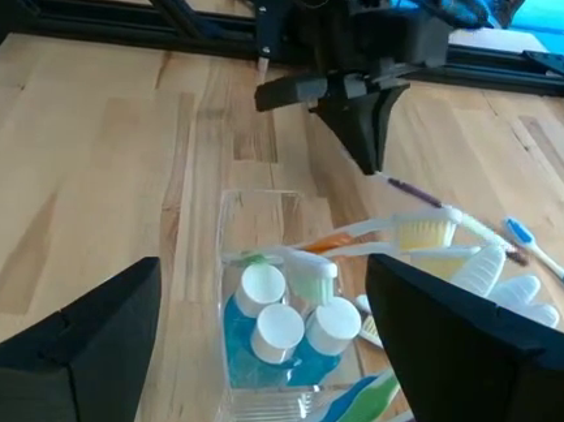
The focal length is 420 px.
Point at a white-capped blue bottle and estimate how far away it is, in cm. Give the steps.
Location: (334, 322)
Opposite edges: (295, 386), (348, 301)
Apparent size = √((348 - 295)² + (386 - 301)²) = 100 px
True size ≈ 5.0 cm
Distance = focal length × true size / apparent size = 420 × 5.0 / 100 = 21.0 cm
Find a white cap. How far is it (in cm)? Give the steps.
Location: (279, 328)
Opposite edges: (259, 358), (291, 309)
Apparent size = √((291 - 259)² + (358 - 309)²) = 59 px
True size ≈ 2.8 cm
Distance = focal length × true size / apparent size = 420 × 2.8 / 59 = 19.9 cm
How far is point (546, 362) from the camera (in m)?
0.06
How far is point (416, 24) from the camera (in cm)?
28.9
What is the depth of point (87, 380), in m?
0.06
